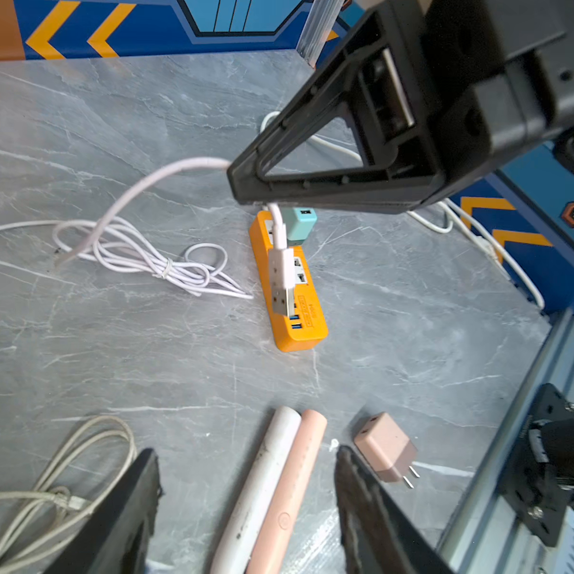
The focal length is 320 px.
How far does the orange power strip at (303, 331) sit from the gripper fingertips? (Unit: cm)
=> The distance from the fingertips to the orange power strip at (303, 331) is 24.0 cm.
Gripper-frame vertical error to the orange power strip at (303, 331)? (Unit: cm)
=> The TCP, moving up or down in the gripper frame to center on the orange power strip at (303, 331), needs to go 10.3 cm down.
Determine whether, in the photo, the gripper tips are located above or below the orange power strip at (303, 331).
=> The gripper tips appear below the orange power strip at (303, 331) in the photo.
